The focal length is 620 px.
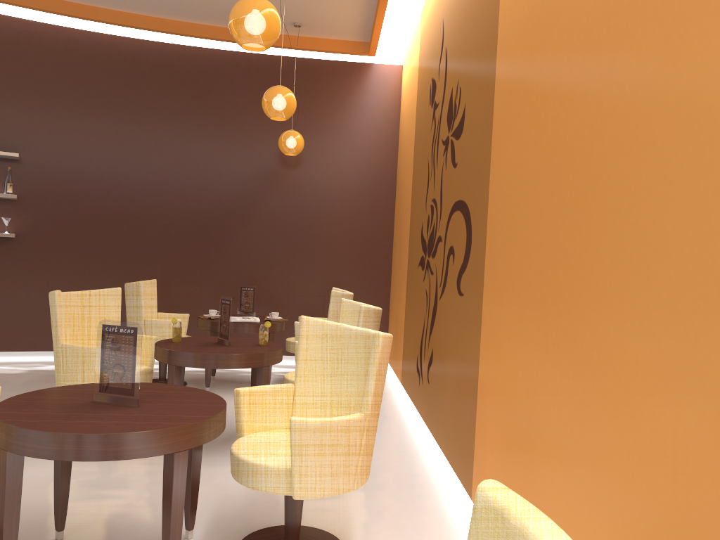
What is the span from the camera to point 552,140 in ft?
7.64

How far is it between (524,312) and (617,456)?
0.92m

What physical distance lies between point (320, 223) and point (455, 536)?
5.19m

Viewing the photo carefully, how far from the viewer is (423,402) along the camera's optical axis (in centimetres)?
490

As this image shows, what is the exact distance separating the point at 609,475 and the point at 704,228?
76 cm

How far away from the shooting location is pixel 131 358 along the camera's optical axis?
2491mm

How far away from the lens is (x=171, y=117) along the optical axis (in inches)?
294

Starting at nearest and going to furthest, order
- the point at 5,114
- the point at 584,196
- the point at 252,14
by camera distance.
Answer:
1. the point at 584,196
2. the point at 252,14
3. the point at 5,114

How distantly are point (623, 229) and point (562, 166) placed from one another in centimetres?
54

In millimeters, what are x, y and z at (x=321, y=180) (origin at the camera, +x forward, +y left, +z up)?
(7761, 477, 1116)

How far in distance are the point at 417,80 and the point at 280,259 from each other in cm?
275

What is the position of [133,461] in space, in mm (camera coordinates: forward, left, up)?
(3848, 1399, -1182)

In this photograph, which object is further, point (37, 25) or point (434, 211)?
point (37, 25)

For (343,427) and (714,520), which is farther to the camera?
(343,427)

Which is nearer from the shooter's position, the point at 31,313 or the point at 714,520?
the point at 714,520

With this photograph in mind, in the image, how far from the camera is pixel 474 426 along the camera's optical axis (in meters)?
3.25

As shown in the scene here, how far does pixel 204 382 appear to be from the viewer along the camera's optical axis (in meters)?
6.33

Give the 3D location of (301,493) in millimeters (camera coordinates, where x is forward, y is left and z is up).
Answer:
(2465, 229, -885)

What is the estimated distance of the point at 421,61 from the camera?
20.0 feet

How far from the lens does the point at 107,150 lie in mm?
7279

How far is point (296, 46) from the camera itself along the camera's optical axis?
7.16 metres

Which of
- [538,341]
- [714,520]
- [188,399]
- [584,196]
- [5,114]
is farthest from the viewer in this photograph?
[5,114]

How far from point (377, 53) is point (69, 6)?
3502 mm
